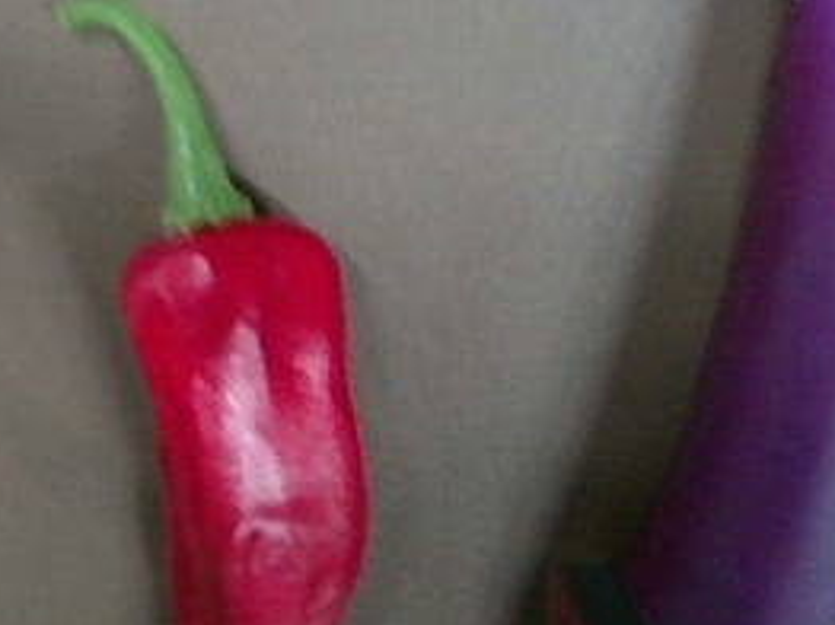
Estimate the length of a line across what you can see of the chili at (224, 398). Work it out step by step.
Physical size ~ 3.7 cm
Edge pixels: (149, 412), (347, 376)
Apparent size = sqrt((347 - 149)**2 + (412 - 376)**2) = 201 px
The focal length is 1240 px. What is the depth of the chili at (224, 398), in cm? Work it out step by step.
Depth = focal length * physical size / apparent size = 1240 * 3.7 / 201 = 22.8 cm
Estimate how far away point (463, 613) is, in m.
0.271
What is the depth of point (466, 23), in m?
0.238
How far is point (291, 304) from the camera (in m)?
0.224
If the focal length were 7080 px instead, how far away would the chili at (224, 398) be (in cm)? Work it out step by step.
Depth = focal length * physical size / apparent size = 7080 * 3.7 / 201 = 130.3 cm
